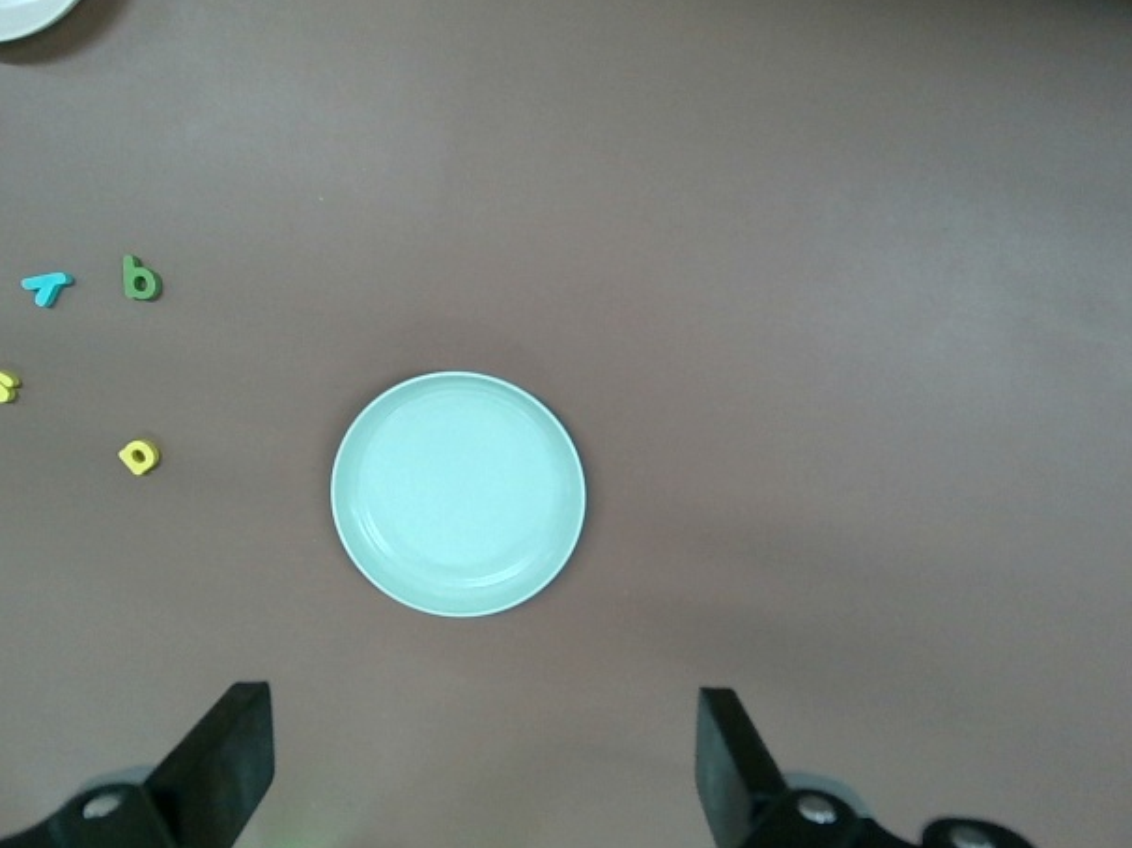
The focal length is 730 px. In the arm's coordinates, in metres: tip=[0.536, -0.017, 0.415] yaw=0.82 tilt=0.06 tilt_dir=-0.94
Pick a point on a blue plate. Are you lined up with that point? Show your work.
Blue plate: at (456, 479)
Spot straight below the gripper: (526, 423)
Error right in the picture ≈ -0.057 m
Error up in the picture ≈ -0.046 m
Picture right, in the arm's axes = (cos(yaw), sin(yaw)) = (cos(0.82), sin(0.82)) = (0.682, 0.731)
Picture up, in the arm's axes = (-sin(yaw), cos(yaw)) = (-0.731, 0.682)
Move = error right × picture right + error up × picture up = -0.057 × (0.682, 0.731) + (-0.046) × (-0.731, 0.682) = (-0.005, -0.073) m
New position = tip + move = (0.536, -0.017) + (-0.005, -0.073) = (0.531, -0.090) m
Distance to move = √((-0.005)² + (-0.073)²) = 0.073 m
Lined up (within 0.02 m)? 0.073 ≥ 0.02, so no
